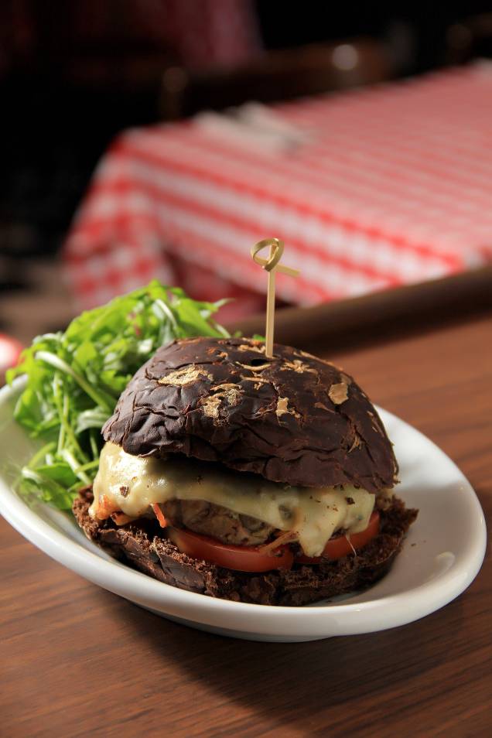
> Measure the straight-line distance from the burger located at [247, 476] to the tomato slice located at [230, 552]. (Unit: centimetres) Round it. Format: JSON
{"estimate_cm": 3}
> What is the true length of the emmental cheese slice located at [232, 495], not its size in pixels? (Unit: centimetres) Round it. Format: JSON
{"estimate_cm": 10}
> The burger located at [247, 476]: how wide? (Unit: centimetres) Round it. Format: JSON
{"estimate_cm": 11}
